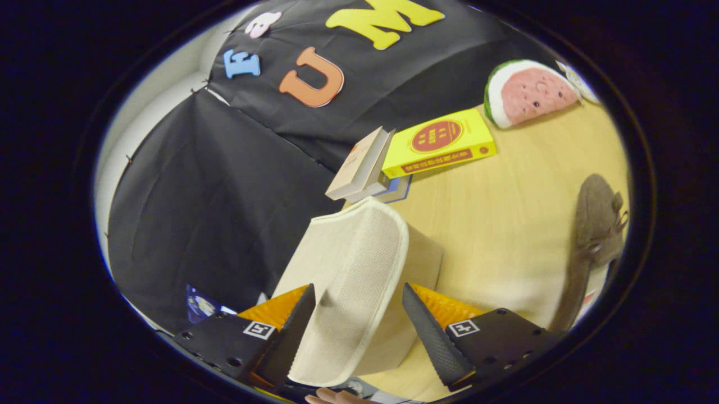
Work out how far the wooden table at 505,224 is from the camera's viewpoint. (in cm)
About 19.6 cm

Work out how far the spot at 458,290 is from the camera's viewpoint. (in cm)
About 19.3 cm

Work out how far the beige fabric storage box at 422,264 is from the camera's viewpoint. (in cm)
About 19.4 cm

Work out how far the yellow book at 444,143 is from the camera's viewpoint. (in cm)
About 33.8 cm

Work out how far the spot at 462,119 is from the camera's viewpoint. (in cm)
About 34.5 cm

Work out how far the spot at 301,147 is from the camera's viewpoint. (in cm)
About 97.5 cm

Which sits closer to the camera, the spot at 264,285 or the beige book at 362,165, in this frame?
The beige book at 362,165

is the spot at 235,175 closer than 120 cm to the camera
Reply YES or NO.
YES

